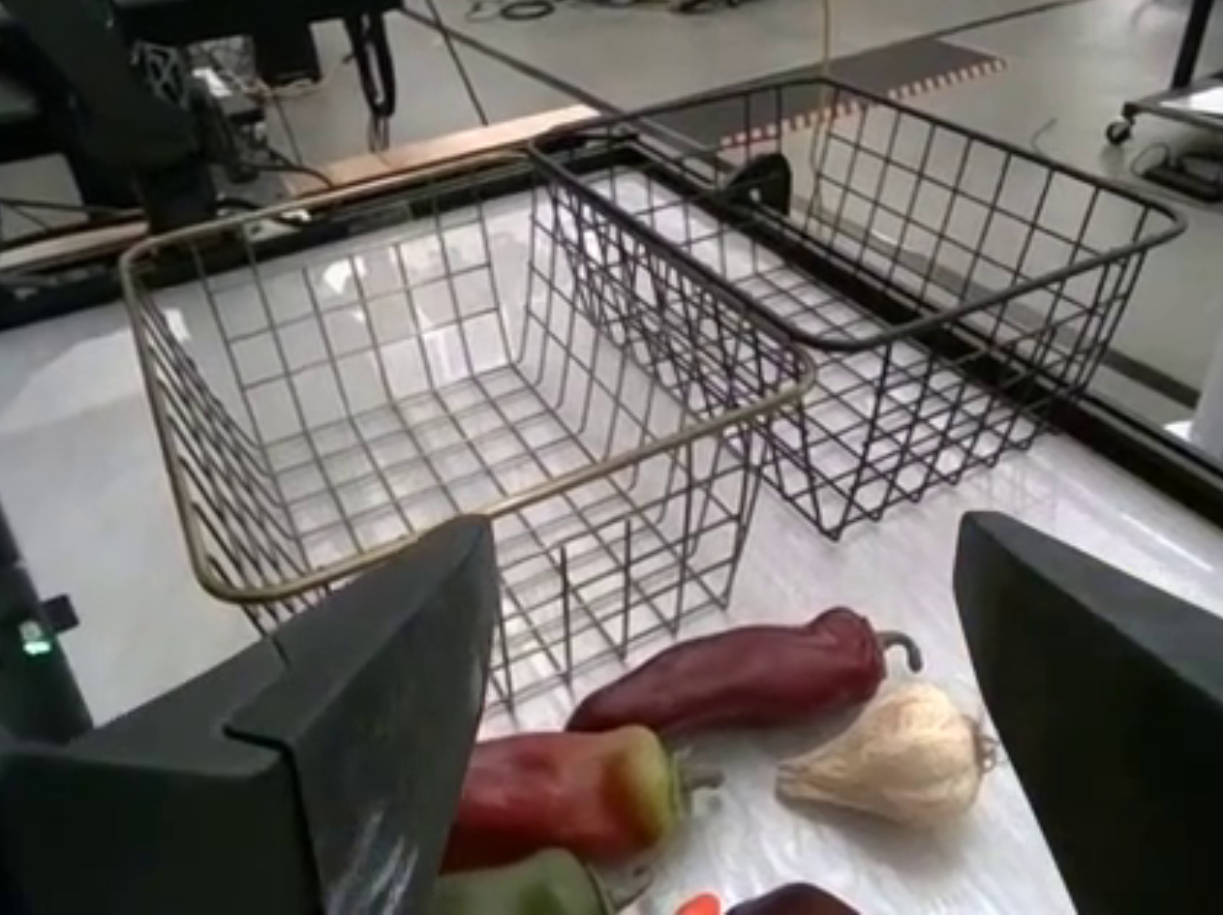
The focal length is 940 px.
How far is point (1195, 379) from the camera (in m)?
2.075
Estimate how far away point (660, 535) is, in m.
0.458
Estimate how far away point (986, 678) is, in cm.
9.8
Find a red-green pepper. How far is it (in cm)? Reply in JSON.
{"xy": [556, 797], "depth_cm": 31.5}
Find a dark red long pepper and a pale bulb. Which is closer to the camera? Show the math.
Dark red long pepper: pixel (745, 675), depth ≈ 35.0 cm
Pale bulb: pixel (890, 753), depth ≈ 31.4 cm
Compare the depths: 31.4 < 35.0
Closer: pale bulb
